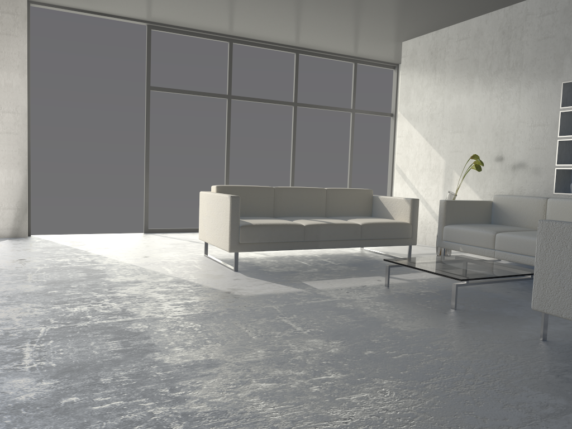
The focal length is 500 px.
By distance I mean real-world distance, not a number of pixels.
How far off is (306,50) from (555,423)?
596 cm

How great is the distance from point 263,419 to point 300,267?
2.63 meters

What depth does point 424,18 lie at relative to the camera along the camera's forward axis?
17.4 ft

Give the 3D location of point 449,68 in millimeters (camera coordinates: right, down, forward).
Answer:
(1838, -1637, 5553)

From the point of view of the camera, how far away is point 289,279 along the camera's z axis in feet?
11.9

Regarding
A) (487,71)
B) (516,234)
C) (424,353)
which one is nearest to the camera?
(424,353)

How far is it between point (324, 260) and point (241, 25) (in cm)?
306

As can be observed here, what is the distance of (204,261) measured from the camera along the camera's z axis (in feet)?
14.0

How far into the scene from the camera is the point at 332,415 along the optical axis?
1579 millimetres

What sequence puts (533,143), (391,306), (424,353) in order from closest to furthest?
(424,353) < (391,306) < (533,143)

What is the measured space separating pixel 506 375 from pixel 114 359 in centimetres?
156

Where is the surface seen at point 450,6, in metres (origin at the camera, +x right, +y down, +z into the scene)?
(1.64, -2.07, 4.93)

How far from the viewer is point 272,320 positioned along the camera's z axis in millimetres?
2588

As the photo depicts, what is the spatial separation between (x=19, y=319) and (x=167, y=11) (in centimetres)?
402

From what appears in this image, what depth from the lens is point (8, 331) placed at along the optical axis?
2270 mm

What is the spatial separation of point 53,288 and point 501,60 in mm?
4514

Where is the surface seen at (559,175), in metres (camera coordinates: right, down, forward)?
(2.46, -0.35, 4.45)

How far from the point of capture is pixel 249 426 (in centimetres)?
149

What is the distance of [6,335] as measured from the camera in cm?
222

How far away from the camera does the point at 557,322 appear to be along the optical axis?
2754 millimetres

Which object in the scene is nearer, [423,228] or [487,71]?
[487,71]

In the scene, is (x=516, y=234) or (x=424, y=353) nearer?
(x=424, y=353)

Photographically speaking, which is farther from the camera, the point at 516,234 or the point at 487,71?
the point at 487,71
